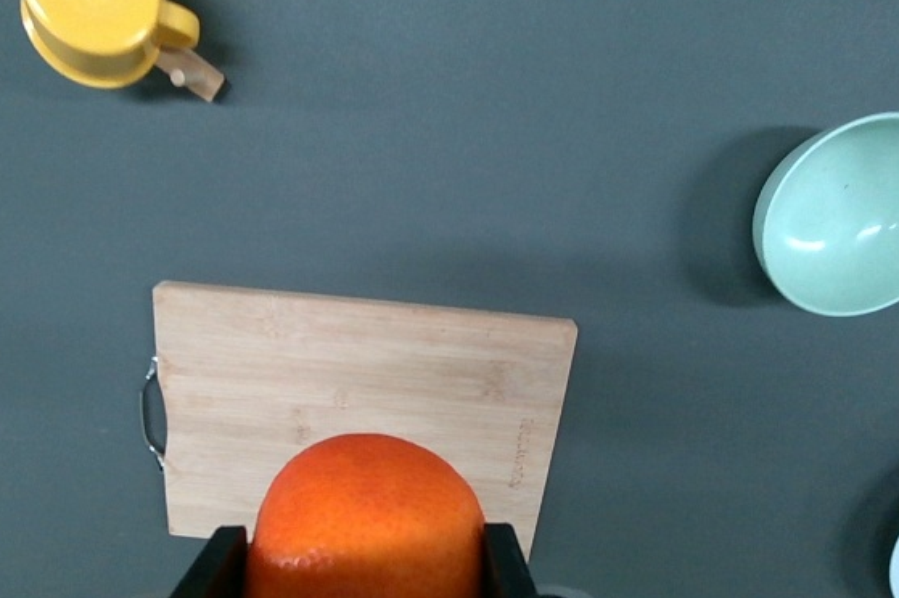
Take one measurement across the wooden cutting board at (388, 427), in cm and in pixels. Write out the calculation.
Physical size ≈ 32.4 cm
Opposite edges: (165, 407), (553, 442)
Size in the image = √((553 - 165)² + (442 - 407)²) = 390 px
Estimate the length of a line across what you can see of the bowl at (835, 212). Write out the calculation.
Physical size ≈ 12.9 cm
Opposite edges: (833, 129), (833, 315)
Size in the image = 315 - 129 = 186 px
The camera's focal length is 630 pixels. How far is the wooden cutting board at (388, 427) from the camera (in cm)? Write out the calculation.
Distance from the camera = focal length · physical size / size in the image = 630 · 32.4 / 390 = 52.3 cm
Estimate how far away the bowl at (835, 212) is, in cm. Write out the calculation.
Distance from the camera = focal length · physical size / size in the image = 630 · 12.9 / 186 = 43.7 cm
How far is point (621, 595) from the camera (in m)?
0.600
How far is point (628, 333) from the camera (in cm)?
50.1
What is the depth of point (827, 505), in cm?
55.9
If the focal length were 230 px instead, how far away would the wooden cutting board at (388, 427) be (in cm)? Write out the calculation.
Distance from the camera = focal length · physical size / size in the image = 230 · 32.4 / 390 = 19.1 cm
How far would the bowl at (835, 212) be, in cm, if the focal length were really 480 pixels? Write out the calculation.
Distance from the camera = focal length · physical size / size in the image = 480 · 12.9 / 186 = 33.3 cm
